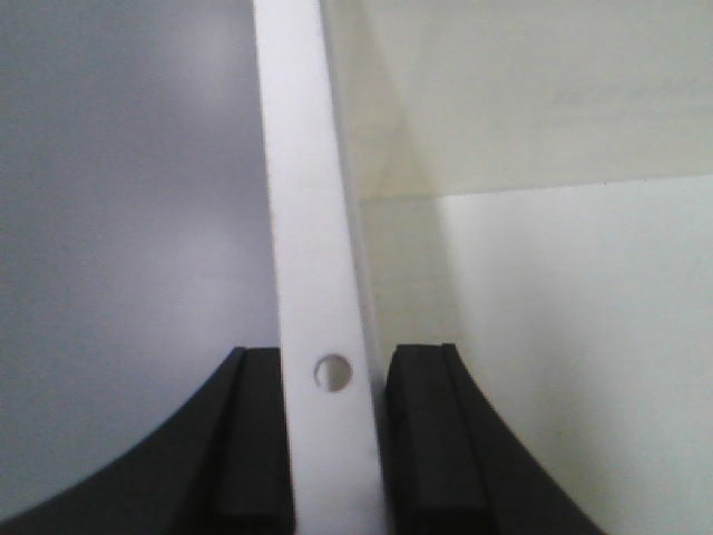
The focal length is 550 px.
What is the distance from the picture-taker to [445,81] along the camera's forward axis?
247 mm

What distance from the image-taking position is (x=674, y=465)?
0.293 metres

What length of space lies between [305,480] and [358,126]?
0.209m

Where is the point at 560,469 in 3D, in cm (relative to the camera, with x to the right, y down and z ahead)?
(11.5, 12.0, 29.4)

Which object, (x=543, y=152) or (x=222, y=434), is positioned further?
(x=543, y=152)

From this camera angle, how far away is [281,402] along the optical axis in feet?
0.315

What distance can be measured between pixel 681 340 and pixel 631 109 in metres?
0.140

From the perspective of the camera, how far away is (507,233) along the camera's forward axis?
1.108ft

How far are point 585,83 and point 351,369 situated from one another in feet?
0.732

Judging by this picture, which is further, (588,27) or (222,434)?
(588,27)

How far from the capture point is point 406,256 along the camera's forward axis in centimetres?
33.3

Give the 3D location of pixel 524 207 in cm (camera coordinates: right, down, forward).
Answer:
(11.3, -2.2, 34.7)

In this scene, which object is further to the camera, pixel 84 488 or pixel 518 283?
pixel 518 283

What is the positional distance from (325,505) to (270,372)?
0.028 metres

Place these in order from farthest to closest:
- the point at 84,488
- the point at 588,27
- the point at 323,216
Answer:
the point at 588,27 → the point at 323,216 → the point at 84,488

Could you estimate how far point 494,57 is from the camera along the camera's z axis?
0.235 metres

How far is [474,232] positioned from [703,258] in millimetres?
142

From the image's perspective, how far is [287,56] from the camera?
119 mm

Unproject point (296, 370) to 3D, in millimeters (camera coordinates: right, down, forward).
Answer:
(-8, 21, 91)

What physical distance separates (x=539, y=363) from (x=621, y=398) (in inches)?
1.89

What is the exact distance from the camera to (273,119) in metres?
0.114

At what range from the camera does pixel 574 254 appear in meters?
0.337

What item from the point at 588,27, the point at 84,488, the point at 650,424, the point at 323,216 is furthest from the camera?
the point at 650,424
